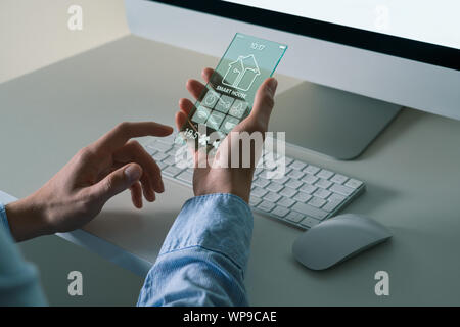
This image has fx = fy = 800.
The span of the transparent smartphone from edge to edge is 5.7 cm.
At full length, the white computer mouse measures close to 9.9 cm.
